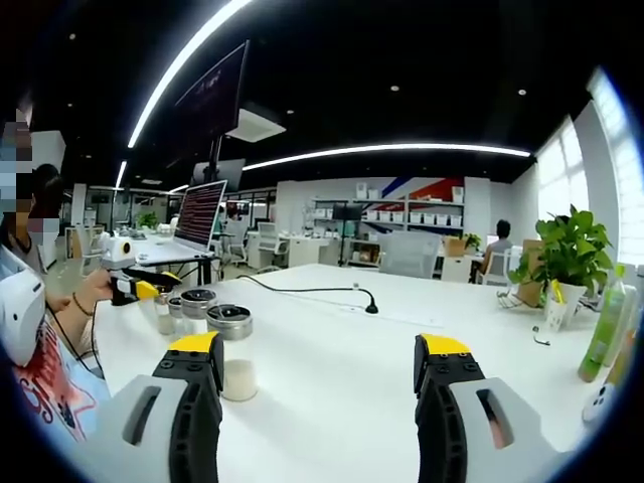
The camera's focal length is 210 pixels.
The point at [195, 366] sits 7cm from the camera.
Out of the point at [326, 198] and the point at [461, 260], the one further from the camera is the point at [326, 198].
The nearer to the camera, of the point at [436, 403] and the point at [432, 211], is the point at [436, 403].
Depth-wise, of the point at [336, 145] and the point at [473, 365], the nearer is the point at [473, 365].
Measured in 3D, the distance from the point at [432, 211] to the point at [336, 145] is 276cm.
